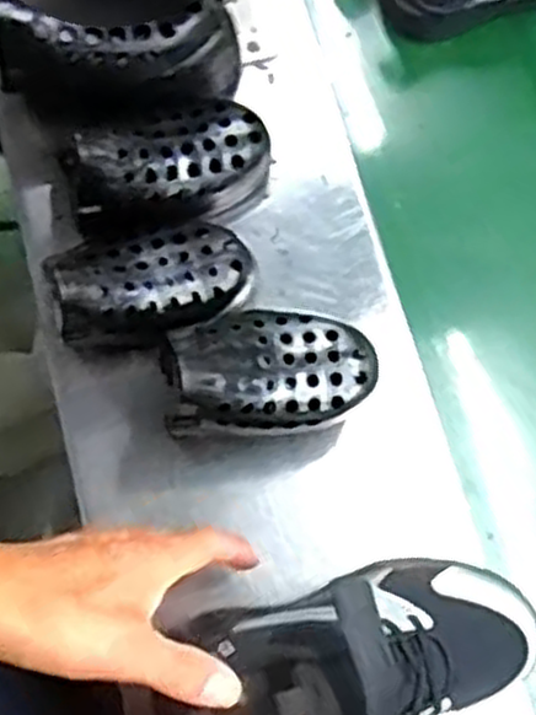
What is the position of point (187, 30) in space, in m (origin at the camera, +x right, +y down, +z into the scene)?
(-0.052, -0.216, 0.606)

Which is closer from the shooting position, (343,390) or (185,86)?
(343,390)

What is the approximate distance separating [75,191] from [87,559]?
264 mm

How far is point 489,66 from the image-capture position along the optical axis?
2.322ft

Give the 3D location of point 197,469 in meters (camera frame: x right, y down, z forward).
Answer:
(-0.045, 0.073, 0.600)

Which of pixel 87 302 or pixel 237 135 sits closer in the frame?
pixel 87 302

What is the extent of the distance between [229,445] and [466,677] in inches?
8.28

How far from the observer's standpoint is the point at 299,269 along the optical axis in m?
0.63

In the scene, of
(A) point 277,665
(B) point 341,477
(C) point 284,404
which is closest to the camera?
(A) point 277,665

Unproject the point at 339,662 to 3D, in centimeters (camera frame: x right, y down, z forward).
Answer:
(3.6, 15.1, 45.5)

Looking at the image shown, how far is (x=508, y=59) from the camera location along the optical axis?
0.71 metres

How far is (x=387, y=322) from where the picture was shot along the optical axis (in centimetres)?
62.0

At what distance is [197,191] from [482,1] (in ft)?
0.86

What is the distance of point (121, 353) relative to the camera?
24.21 inches

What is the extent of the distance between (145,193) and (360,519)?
0.827ft

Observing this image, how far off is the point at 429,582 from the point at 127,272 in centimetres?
26.2

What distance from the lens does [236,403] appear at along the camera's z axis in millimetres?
507

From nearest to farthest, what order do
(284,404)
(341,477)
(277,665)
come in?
(277,665) → (284,404) → (341,477)

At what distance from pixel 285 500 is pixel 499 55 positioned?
0.39 meters

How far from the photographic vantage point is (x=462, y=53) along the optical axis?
2.317ft

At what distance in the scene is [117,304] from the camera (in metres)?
0.57

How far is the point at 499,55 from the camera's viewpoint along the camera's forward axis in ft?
2.31

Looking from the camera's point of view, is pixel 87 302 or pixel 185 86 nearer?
pixel 87 302
